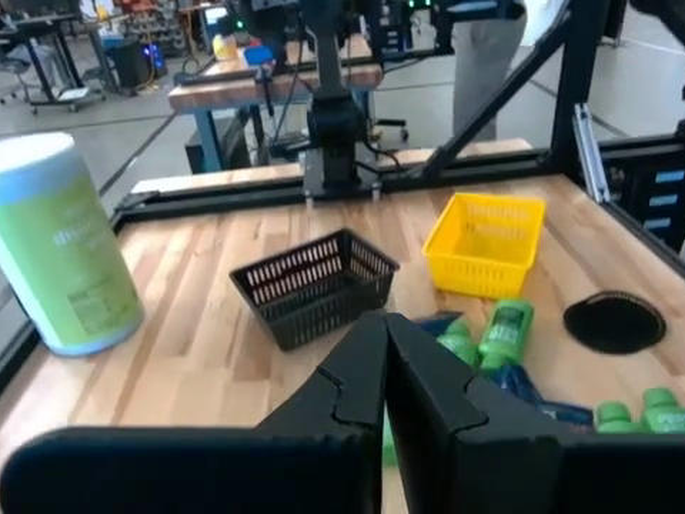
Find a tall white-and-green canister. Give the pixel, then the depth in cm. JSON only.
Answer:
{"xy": [49, 234], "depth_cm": 42.3}

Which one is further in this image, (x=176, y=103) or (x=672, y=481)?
(x=176, y=103)

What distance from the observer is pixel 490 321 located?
1.467ft

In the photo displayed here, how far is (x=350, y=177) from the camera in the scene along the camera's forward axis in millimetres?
743

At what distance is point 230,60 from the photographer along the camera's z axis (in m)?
2.049

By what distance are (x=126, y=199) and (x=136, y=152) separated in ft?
10.032

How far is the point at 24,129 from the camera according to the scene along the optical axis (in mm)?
4368

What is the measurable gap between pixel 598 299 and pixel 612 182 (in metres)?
0.369

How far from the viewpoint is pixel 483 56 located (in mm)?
1638

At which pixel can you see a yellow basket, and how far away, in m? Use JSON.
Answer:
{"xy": [487, 244], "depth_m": 0.601}

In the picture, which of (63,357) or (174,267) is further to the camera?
(174,267)

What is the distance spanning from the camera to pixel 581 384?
1.296ft

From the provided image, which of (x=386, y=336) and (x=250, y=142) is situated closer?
(x=386, y=336)

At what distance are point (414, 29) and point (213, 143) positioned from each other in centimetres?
89.1

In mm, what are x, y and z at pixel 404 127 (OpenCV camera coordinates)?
(441, -918, 3297)

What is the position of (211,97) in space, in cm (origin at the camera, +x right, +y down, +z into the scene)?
(-45.9, -55.8, 162.5)

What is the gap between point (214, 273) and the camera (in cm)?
60.9

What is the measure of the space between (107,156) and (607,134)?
347.7 centimetres

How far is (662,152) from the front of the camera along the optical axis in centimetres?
73.2
